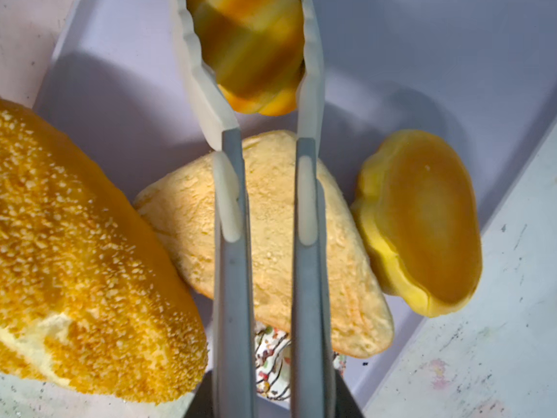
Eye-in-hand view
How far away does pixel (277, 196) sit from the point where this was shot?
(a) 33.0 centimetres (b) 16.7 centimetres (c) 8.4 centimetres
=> b
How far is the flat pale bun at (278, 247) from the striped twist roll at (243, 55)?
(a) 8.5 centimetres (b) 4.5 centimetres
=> a
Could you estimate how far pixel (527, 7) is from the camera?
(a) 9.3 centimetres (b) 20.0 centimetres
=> b
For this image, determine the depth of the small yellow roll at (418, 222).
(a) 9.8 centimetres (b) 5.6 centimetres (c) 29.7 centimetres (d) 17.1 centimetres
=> d
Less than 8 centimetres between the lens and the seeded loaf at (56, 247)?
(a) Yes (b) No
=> b
